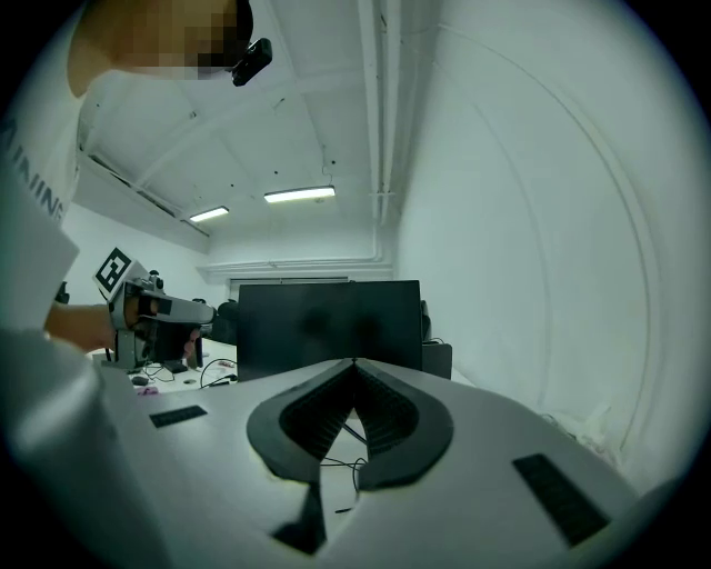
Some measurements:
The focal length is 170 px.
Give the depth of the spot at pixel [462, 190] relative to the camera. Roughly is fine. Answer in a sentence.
I'd estimate 79cm.
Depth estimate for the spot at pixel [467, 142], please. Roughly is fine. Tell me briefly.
63cm from the camera.
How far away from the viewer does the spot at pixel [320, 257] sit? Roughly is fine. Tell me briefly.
Somewhere near 368cm.
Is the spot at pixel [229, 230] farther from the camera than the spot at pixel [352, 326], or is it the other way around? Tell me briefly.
Probably the spot at pixel [229, 230].
